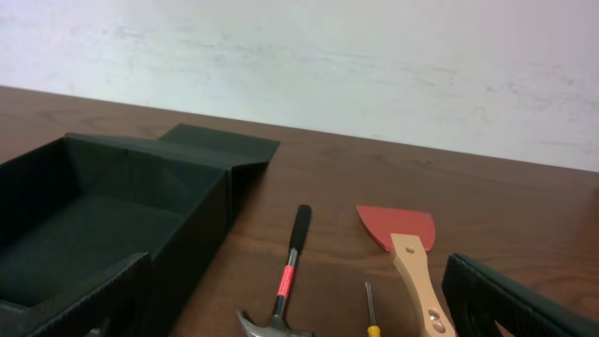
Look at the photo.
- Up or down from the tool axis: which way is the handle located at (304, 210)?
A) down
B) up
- A
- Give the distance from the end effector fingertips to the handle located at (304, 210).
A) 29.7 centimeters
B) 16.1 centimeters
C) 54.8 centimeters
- A
